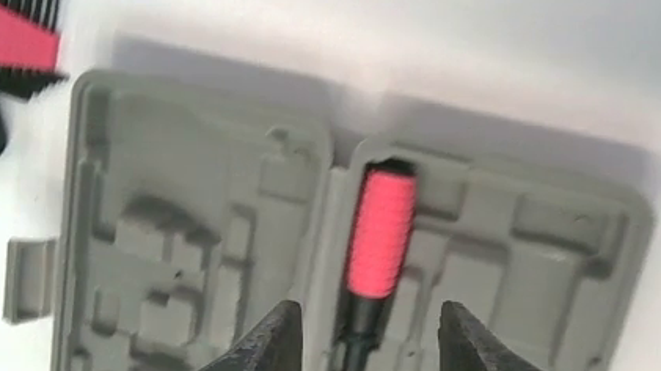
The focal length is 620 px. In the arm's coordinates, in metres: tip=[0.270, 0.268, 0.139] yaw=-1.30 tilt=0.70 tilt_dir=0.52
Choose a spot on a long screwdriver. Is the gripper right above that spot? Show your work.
Long screwdriver: at (383, 219)
Where the gripper would land: (426, 221)
Offset right in the picture ≈ -0.017 m
Offset up in the picture ≈ 0.003 m
Picture right, in the arm's axes = (cos(yaw), sin(yaw)) = (cos(-1.30), sin(-1.30)) = (0.267, -0.964)
Picture up, in the arm's axes = (-sin(yaw), cos(yaw)) = (0.964, 0.267)
Move = offset right × picture right + offset up × picture up = -0.017 × (0.267, -0.964) + 0.003 × (0.964, 0.267) = (-0.002, 0.017) m
New position = tip + move = (0.270, 0.268) + (-0.002, 0.017) = (0.268, 0.285) m
Distance to move = √((-0.002)² + 0.017²) = 0.017 m
Lined up (within 0.02 m)? 0.017 < 0.02, so yes
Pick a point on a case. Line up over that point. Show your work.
Case: at (206, 202)
Where the gripper would land: (426, 221)
Offset right in the picture ≈ -0.105 m
Offset up in the picture ≈ 0.004 m
Picture right, in the arm's axes = (cos(yaw), sin(yaw)) = (cos(-1.30), sin(-1.30)) = (0.267, -0.964)
Picture up, in the arm's axes = (-sin(yaw), cos(yaw)) = (0.964, 0.267)
Move = offset right × picture right + offset up × picture up = -0.105 × (0.267, -0.964) + 0.004 × (0.964, 0.267) = (-0.024, 0.102) m
New position = tip + move = (0.270, 0.268) + (-0.024, 0.102) = (0.246, 0.370) m
Distance to move = √((-0.024)² + 0.102²) = 0.105 m
Lined up before moving (within 0.02 m)? 0.105 ≥ 0.02, so no
